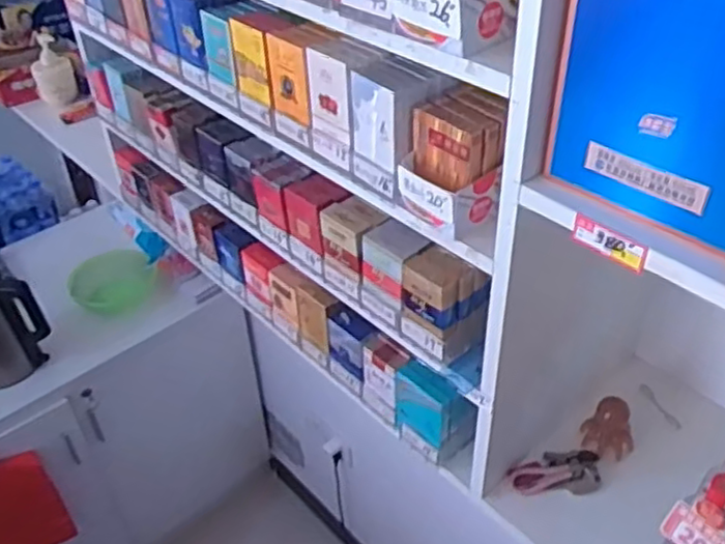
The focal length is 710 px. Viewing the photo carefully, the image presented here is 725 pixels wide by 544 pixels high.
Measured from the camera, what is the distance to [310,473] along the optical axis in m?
2.082

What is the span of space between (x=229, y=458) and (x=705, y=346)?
156.9cm

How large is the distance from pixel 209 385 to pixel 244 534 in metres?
0.507

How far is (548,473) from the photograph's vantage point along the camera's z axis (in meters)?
0.772

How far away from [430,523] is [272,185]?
4.236ft

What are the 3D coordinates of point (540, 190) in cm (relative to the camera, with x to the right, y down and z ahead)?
(12.9, -5.9, 51.1)

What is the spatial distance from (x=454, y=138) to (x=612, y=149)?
0.135m

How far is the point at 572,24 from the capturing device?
0.439 metres

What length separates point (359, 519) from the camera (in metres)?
1.958

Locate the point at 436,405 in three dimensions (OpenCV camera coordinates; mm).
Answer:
(79, 142, 762)

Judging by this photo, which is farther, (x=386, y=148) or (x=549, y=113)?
(x=386, y=148)

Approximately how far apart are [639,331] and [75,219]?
1.693 m

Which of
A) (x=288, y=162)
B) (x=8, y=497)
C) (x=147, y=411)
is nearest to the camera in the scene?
(x=288, y=162)

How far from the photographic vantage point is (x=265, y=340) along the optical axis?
1.945 metres

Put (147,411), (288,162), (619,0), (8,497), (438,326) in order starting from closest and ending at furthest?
(619,0), (438,326), (288,162), (8,497), (147,411)

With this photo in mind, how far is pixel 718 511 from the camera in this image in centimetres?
59.3

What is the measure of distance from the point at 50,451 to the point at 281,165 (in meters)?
1.111

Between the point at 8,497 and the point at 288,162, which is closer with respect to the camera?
the point at 288,162

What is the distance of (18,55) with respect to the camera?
1.554 meters

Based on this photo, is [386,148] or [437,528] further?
[437,528]

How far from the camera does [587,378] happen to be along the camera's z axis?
0.825 m

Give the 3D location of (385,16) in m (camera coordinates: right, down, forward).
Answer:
(0.018, -0.192, 0.527)

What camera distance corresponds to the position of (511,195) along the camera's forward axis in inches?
20.43
